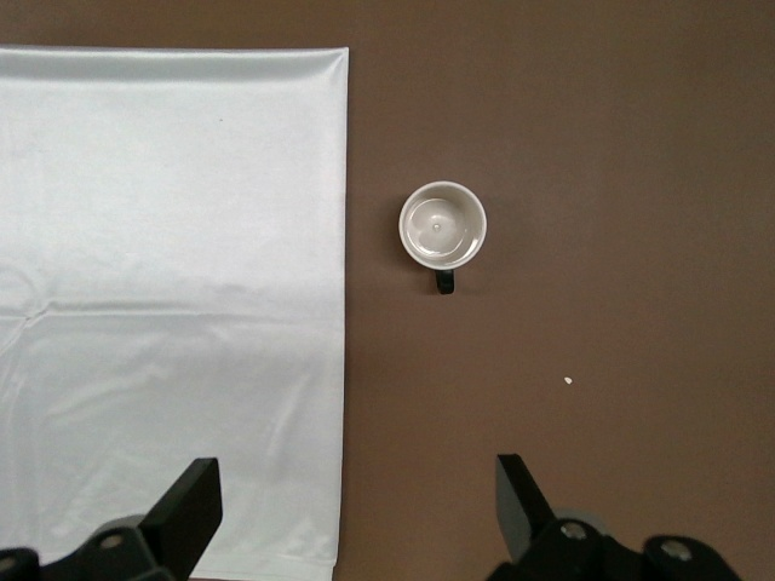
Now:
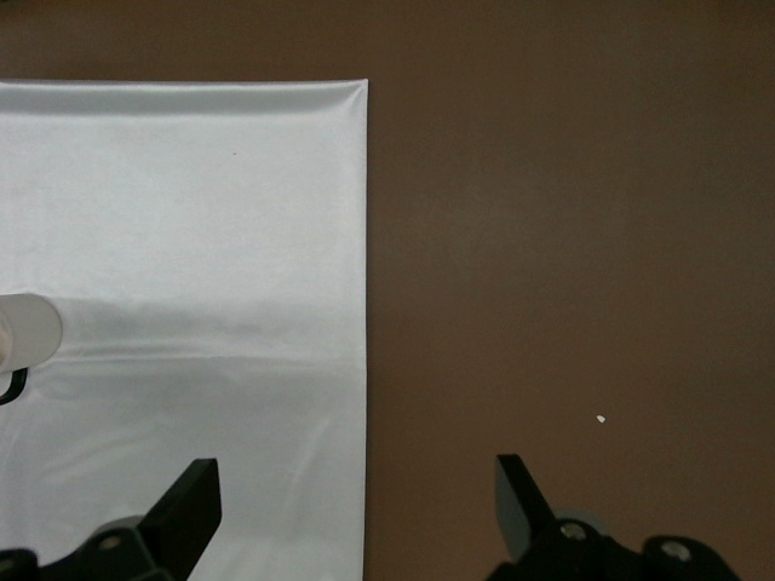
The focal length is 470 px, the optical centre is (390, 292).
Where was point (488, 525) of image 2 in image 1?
[458, 477]
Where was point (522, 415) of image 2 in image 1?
[492, 375]
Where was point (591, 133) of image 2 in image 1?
[566, 103]
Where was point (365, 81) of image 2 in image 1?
[345, 49]
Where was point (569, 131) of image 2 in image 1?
[544, 100]
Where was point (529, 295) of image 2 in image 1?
[502, 261]
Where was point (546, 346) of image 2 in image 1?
[517, 310]
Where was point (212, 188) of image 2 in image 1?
[200, 153]
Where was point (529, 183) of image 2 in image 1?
[504, 151]
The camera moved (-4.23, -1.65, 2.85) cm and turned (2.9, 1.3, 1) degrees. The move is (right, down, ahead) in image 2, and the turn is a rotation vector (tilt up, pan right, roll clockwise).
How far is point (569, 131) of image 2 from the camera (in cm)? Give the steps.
Match in image 1: (544, 100)
Lens distortion: small
Corrected for the turn = (544, 100) rotated by (-2.9, -1.3, -1) degrees = (526, 126)
Parallax in x = 526 − 569 = -43 px
Pixels from centre = 526 − 390 = 136 px
Depth = (focal length × move right − pixels from centre × move ahead) / parallax = (470 × (-4.23) − 136 × 2.85) / (-43) = (-1988.1 − 387.6) / (-43) = -2375.7 / (-43) = 55.2 cm
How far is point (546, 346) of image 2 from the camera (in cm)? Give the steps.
Match in image 1: (517, 310)
Lens distortion: small
Corrected for the turn = (517, 310) rotated by (-2.9, -1.3, -1) degrees = (506, 332)
Parallax in x = 506 − 546 = -40 px
Pixels from centre = 506 − 390 = 116 px
Depth = (focal length × move right − pixels from centre × move ahead) / parallax = (470 × (-4.23) − 116 × 2.85) / (-40) = (-1988.1 − 330.6) / (-40) = -2318.7 / (-40) = 58.0 cm
